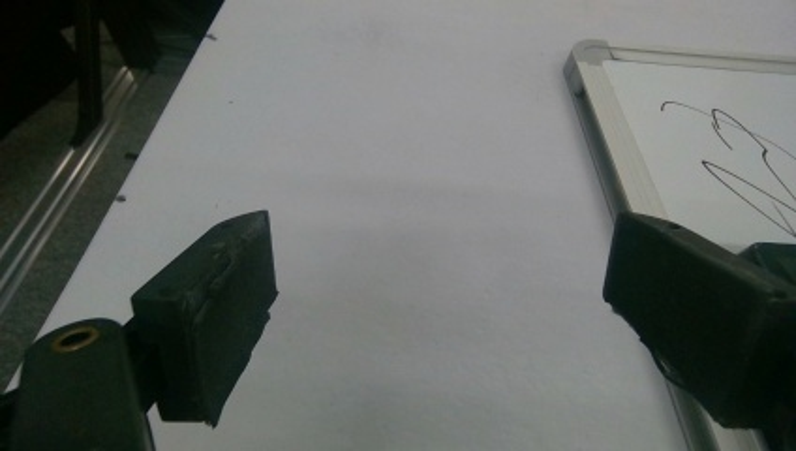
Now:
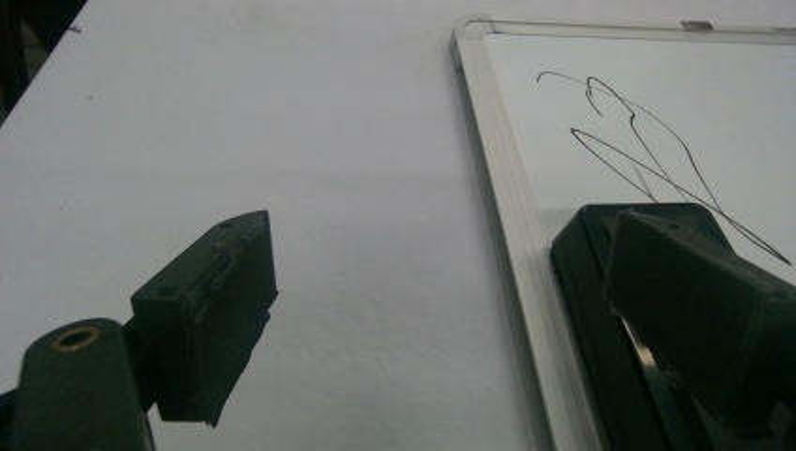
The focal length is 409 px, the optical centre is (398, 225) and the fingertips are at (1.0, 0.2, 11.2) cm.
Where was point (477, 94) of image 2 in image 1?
[604, 118]
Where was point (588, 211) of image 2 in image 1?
[761, 249]
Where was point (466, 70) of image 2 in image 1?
[589, 93]
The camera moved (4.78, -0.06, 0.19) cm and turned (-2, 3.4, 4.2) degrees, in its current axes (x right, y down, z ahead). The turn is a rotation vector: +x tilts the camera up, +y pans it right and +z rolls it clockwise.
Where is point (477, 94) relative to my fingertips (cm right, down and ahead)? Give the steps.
In image 1: (604, 118)
Lens distortion: small
Corrected for the turn = (604, 118) rotated by (2, -3.4, -4.2) degrees = (568, 92)
Shift in x = 568 − 477 = 91 px
Pixels from centre = 568 − 398 = 170 px
Depth = (focal length × move right − pixels from centre × move ahead) / shift = (409 × 4.78 − 170 × 0.19) / 91 = (1955.02 − 32.3) / 91 = 1922.72 / 91 = 21.1 cm
Right of the camera = (x − centre x) × depth / focal length = (477 − 398) × 21.1 / 409 = 4.1 cm
Down from the camera = (y − centre y) × depth / focal length = (94 − 225) × 21.1 / 409 = -6.8 cm
From the fingertips = (right, down, depth) − fingertips = (4.1, -6.8, 21.1) − (1.0, 0.2, 11.2) = (3.1, -7.0, 9.9) cm
Would the fingertips close on that exact spot? no
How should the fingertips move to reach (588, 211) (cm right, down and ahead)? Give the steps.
In image 1: (761, 249)
Lens distortion: small
Corrected for the turn = (761, 249) rotated by (2, -3.4, -4.2) degrees = (720, 209)
Shift in x = 720 − 588 = 132 px
Pixels from centre = 720 − 398 = 322 px
Depth = (focal length × move right − pixels from centre × move ahead) / shift = (409 × 4.78 − 322 × 0.19) / 132 = (1955.02 − 61.18) / 132 = 1893.84 / 132 = 14.3 cm
Right of the camera = (x − centre x) × depth / focal length = (588 − 398) × 14.3 / 409 = 6.6 cm
Down from the camera = (y − centre y) × depth / focal length = (211 − 225) × 14.3 / 409 = -0.5 cm
From the fingertips = (right, down, depth) − fingertips = (6.6, -0.5, 14.3) − (1.0, 0.2, 11.2) = (5.6, -0.7, 3.1) cm
Would the fingertips close on that exact spot? no
